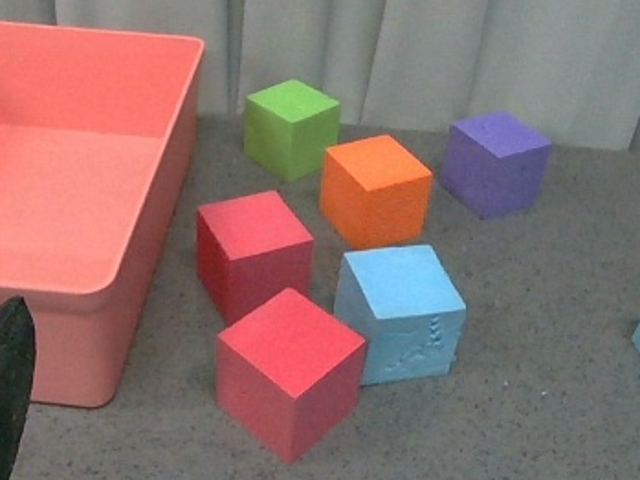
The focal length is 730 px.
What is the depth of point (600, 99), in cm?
69.5
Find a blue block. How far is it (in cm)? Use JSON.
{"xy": [400, 301], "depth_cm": 43.1}
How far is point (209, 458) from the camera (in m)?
0.403
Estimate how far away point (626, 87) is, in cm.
68.7
